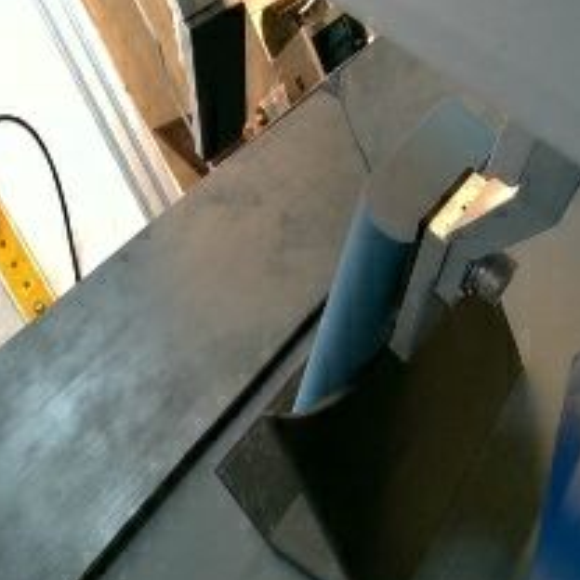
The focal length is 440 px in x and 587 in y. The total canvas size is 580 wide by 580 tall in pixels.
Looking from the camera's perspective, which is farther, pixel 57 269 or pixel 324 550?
pixel 57 269

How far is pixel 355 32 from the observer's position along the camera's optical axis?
121.05 inches

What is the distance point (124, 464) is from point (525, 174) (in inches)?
13.27

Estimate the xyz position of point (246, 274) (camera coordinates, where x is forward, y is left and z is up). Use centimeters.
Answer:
(44.7, 4.4, 1.2)

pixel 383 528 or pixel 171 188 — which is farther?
pixel 171 188

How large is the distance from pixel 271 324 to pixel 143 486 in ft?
0.511

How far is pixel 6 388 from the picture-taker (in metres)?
0.379

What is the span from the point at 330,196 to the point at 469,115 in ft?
1.279

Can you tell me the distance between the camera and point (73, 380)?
383 millimetres

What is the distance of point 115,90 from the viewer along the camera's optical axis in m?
0.533

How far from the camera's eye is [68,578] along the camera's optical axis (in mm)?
299

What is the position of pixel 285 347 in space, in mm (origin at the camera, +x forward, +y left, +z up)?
(408, 4, -40)

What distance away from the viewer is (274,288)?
1.438 feet

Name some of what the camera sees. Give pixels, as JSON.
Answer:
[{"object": "black cable", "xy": [57, 168]}]

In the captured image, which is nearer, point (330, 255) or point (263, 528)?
point (263, 528)

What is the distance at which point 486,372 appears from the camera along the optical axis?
0.648 feet

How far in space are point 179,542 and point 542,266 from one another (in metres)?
0.261

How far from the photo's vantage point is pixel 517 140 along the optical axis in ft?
0.275
